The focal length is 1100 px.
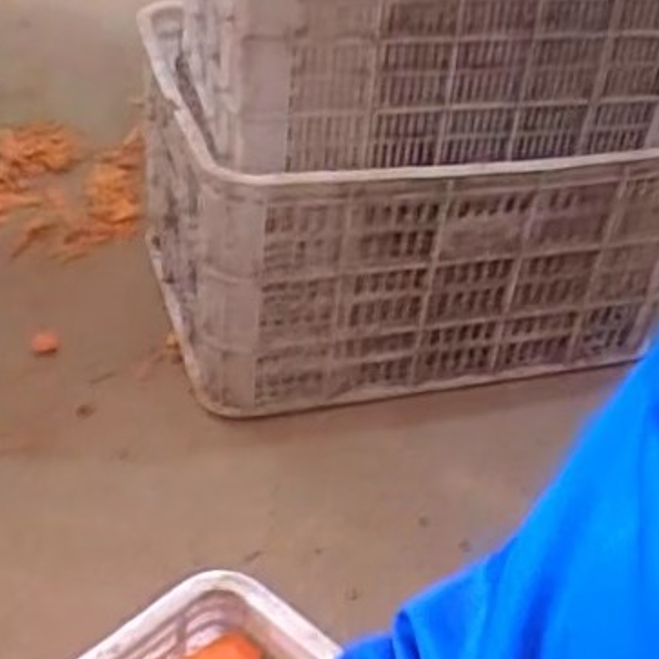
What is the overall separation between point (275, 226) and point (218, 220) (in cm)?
6.5

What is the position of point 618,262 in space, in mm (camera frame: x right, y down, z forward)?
(342, -79, 1288)

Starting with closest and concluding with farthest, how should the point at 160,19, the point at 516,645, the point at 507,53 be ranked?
1. the point at 516,645
2. the point at 507,53
3. the point at 160,19

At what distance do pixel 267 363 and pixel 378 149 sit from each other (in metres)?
0.287

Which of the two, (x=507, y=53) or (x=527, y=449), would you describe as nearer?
(x=507, y=53)

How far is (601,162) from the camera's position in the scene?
1.164 meters

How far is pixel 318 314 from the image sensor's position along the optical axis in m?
1.206

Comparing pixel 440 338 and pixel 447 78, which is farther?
pixel 440 338

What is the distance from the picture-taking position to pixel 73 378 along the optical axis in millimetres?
1312

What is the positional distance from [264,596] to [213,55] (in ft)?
2.000

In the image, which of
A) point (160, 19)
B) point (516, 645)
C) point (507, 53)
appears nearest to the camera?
point (516, 645)

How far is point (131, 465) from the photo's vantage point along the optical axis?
1.184 m

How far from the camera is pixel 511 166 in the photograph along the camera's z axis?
1127mm

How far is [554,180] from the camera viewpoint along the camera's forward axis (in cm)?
116.4

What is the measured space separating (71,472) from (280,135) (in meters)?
0.419

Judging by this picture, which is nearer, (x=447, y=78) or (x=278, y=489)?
(x=447, y=78)

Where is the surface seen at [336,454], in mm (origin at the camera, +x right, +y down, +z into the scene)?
(9, 142, 1243)

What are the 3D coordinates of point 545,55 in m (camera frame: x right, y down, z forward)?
(0.214, -0.271, 1.086)

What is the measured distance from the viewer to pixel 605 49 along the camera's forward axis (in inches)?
43.02

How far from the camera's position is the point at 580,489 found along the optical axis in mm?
332

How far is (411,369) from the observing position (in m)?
1.316

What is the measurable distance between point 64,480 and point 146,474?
0.277 feet
